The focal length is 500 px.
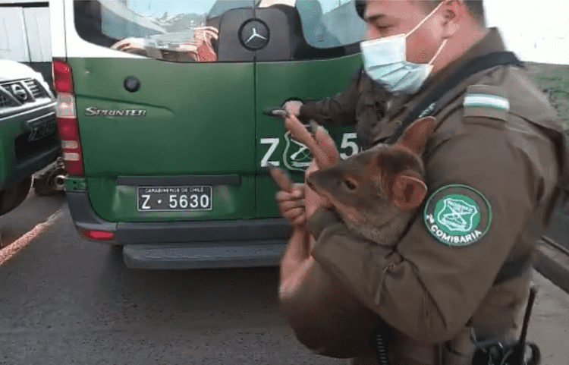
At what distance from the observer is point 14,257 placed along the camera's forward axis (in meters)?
4.21

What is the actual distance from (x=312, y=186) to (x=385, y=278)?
0.74ft

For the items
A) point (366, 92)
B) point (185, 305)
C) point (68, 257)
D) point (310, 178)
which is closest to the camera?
point (310, 178)

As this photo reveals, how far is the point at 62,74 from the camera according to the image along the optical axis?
283cm

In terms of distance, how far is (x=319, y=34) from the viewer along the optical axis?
2.93 metres

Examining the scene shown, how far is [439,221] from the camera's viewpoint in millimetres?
908

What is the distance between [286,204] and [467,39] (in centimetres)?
55

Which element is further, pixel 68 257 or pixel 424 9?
pixel 68 257

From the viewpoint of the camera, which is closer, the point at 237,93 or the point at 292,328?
the point at 292,328

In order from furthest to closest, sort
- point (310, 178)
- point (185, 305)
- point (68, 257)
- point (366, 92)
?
point (68, 257)
point (185, 305)
point (366, 92)
point (310, 178)

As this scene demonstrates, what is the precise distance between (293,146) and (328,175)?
2.04 metres

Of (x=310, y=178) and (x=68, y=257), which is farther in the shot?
(x=68, y=257)

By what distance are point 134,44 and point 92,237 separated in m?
1.19

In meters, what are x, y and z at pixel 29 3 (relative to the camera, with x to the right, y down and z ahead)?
(-4.91, -3.44, 9.70)

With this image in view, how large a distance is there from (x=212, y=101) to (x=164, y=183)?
0.57 meters

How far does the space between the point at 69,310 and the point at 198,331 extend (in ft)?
3.08

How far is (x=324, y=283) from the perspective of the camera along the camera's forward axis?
3.46 ft

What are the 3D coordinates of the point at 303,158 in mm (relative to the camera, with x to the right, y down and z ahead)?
(110, -140, 2996)

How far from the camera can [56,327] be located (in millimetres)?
3131

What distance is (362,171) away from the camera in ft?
3.02

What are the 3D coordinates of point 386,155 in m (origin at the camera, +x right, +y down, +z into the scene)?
(0.18, -0.05, 0.89)

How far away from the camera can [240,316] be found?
127 inches

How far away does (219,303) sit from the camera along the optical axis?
3.39 meters
